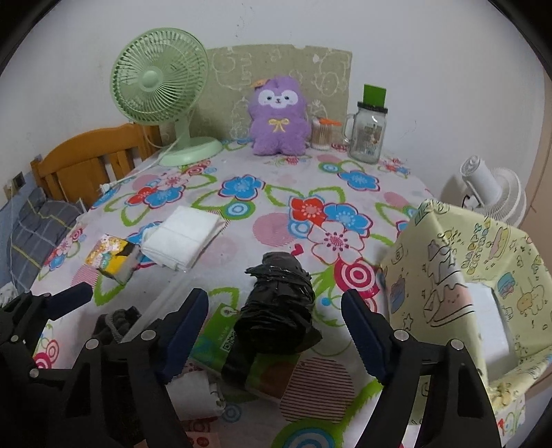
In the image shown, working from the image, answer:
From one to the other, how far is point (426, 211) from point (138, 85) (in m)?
0.476

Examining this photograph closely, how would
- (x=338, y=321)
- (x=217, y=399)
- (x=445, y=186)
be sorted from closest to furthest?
(x=217, y=399)
(x=338, y=321)
(x=445, y=186)

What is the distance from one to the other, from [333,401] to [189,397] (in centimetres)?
10.4

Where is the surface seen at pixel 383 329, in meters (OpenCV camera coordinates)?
(0.045, 0.038, 0.073)

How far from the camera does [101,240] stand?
0.693ft

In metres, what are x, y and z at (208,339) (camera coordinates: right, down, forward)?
(-0.047, 0.074, 0.134)

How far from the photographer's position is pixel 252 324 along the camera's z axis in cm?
11.7

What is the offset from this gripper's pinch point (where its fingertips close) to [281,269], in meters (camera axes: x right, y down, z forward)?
(0.004, -0.011, 0.030)

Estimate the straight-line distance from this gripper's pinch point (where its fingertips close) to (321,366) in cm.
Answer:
7.6

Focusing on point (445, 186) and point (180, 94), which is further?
point (445, 186)

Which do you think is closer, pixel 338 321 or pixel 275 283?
pixel 275 283

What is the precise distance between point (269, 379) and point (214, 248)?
0.528 ft

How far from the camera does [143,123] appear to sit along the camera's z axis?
344 millimetres

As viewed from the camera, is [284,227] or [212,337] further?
[284,227]

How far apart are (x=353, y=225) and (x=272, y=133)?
0.925 feet

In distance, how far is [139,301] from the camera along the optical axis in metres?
0.181

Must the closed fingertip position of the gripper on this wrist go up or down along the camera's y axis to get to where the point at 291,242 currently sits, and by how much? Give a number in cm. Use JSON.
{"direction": "up", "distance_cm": 2.9}

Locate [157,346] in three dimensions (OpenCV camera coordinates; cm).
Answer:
(-4.5, 4.2, 6.4)

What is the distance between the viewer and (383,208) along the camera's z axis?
304mm

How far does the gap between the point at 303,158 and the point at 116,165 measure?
0.655 meters

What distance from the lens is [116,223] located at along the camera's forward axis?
278mm

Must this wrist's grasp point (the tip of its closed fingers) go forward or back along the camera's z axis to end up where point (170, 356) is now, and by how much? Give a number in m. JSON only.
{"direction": "back", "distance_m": 0.066}

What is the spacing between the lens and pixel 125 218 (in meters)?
0.286

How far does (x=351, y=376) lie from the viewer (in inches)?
5.24

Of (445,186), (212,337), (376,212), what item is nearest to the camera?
(212,337)

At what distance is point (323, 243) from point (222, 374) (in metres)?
0.179

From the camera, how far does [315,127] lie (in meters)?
0.467
